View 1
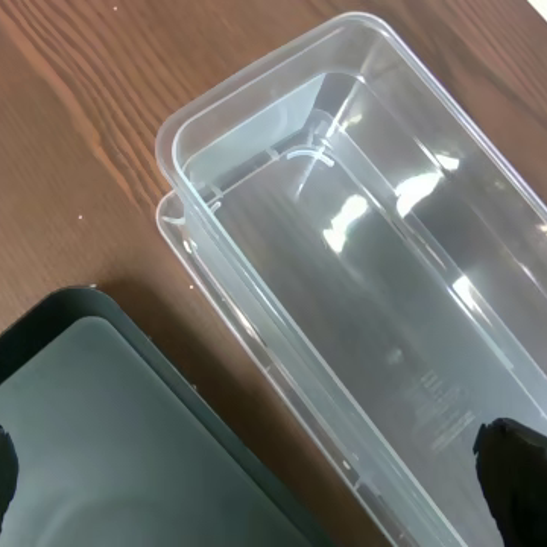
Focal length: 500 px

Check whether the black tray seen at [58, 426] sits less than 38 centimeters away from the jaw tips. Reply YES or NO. YES
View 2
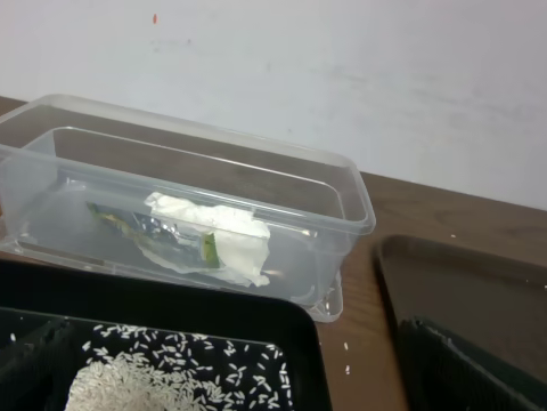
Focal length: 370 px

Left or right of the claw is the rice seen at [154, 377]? Left
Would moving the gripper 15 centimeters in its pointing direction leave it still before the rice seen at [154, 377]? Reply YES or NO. NO
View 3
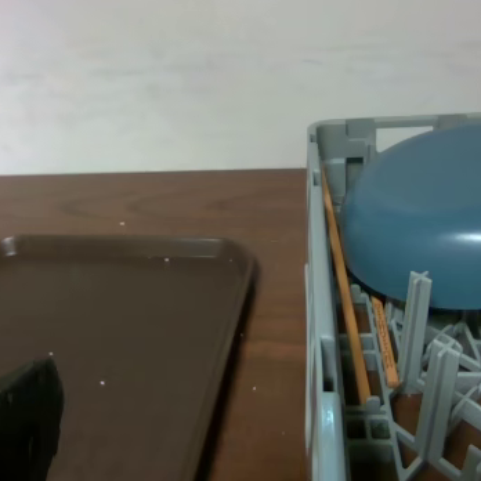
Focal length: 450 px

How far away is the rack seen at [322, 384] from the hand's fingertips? Around 9.0 centimeters
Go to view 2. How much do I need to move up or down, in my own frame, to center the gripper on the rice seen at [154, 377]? Down by 14.1 centimeters
